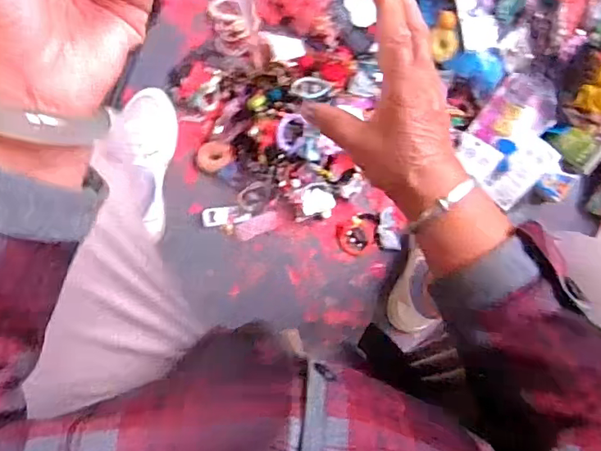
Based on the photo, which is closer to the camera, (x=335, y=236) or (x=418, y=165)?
(x=418, y=165)

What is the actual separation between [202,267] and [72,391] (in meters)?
0.448

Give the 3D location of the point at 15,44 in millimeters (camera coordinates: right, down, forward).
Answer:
(-114, -72, 215)

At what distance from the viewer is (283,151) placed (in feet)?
2.676

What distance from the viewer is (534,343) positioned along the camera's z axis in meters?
0.332

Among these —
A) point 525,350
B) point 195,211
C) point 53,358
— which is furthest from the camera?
point 195,211

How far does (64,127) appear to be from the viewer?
24.7 centimetres

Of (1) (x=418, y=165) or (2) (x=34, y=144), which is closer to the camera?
(2) (x=34, y=144)

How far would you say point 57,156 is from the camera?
0.251 metres

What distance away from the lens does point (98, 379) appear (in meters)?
0.408

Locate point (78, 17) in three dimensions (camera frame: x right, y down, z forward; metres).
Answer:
(-0.098, -0.092, 0.238)

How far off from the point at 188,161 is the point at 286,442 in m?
0.657

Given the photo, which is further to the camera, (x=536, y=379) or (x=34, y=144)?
(x=536, y=379)

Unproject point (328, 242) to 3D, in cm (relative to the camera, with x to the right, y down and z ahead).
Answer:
(4.7, 2.8, 87.3)

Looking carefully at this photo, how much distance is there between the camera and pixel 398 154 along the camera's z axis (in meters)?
0.339

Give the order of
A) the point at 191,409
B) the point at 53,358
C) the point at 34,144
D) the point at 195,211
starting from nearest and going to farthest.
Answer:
the point at 34,144, the point at 191,409, the point at 53,358, the point at 195,211

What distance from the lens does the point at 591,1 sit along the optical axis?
85.8 cm

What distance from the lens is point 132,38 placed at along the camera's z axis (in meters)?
0.249

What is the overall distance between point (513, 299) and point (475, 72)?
2.031ft

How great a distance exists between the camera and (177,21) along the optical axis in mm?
869

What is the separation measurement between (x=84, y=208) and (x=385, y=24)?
8.10 inches

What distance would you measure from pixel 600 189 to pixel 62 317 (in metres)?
0.890
